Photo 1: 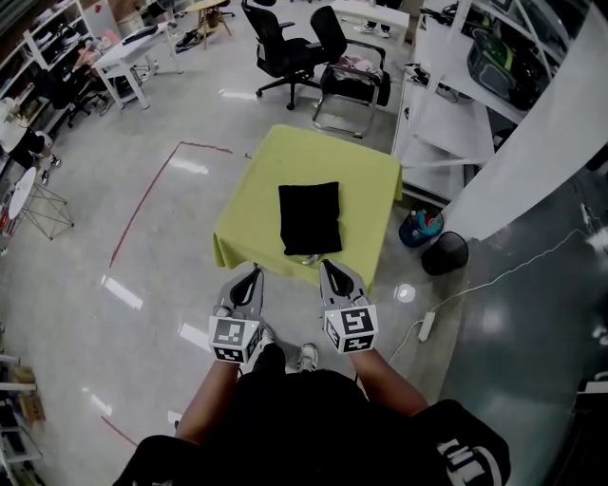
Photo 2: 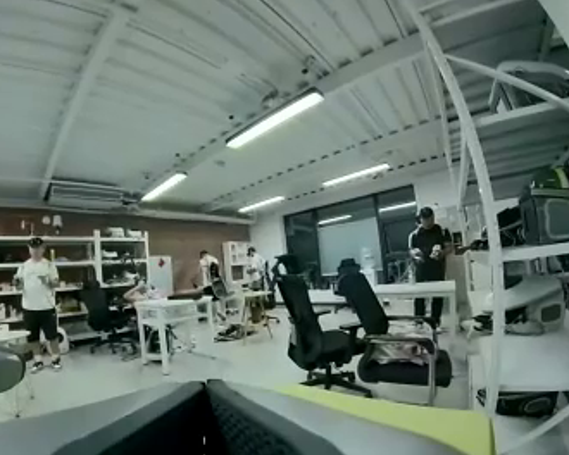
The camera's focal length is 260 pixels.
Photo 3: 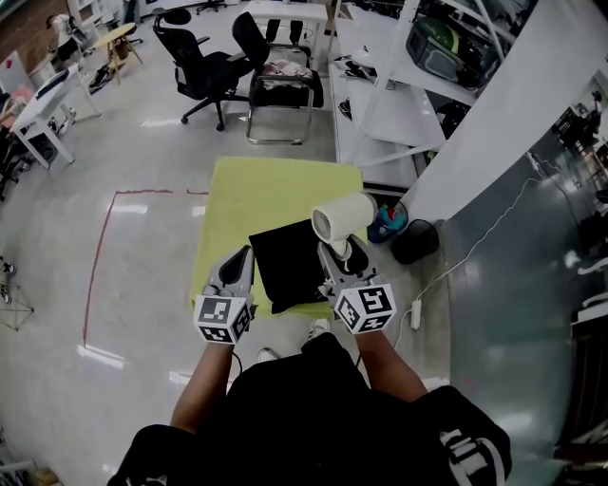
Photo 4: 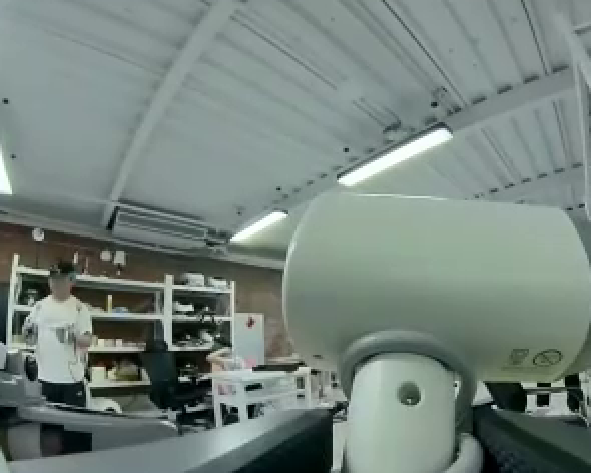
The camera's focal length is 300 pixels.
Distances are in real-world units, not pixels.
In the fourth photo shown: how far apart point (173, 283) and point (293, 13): Close to 3.69 m.
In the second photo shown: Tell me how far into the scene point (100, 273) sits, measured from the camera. Close to 3.53 m.
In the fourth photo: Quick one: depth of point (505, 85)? Roughly 1.92 m.
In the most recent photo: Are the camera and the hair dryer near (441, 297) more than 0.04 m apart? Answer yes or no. yes
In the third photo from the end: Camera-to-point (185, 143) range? The camera is 3.37 m from point (185, 143).
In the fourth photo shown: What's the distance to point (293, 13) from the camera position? Looks like 1.72 m.
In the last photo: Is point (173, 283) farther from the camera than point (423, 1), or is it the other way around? Probably point (173, 283).
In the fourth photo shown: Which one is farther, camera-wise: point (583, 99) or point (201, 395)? Point (201, 395), it's more distant.
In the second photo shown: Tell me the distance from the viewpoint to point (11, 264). It's 2.37 m away.
